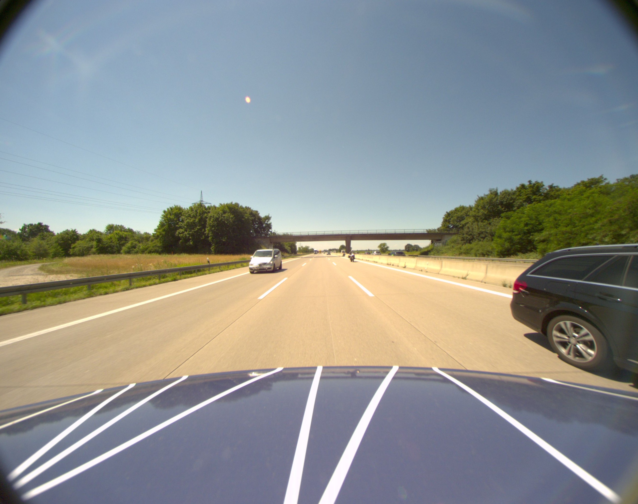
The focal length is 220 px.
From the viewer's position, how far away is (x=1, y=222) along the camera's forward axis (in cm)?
6215

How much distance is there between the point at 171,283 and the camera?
13.4 m

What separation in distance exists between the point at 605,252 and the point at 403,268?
22799 mm

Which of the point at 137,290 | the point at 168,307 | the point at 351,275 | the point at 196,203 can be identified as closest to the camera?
the point at 168,307

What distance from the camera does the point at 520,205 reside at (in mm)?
45723

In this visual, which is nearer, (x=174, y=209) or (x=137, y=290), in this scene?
(x=137, y=290)

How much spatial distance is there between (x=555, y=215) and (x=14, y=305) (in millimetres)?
48904

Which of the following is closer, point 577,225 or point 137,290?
point 137,290

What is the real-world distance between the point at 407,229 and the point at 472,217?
64.3ft

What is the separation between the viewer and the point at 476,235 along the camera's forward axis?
49.0m

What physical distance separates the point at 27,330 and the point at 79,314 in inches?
57.3

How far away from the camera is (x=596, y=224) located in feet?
78.9

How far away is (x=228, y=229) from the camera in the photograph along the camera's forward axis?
62809mm

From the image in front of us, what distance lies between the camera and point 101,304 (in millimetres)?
8002

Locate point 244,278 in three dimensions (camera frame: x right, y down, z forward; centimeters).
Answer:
(-497, 159, 1468)

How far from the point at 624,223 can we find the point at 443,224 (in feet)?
162

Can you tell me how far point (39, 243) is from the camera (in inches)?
2232

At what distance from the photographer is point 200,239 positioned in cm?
6442

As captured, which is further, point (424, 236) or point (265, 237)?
point (265, 237)

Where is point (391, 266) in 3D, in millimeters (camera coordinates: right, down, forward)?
(6716, 1129, 21113)

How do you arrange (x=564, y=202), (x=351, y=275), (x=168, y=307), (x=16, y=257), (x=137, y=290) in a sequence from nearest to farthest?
(x=168, y=307)
(x=137, y=290)
(x=351, y=275)
(x=564, y=202)
(x=16, y=257)

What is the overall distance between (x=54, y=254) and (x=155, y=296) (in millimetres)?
94770

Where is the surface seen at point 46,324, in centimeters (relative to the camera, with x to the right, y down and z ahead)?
(-707, 180, 579)
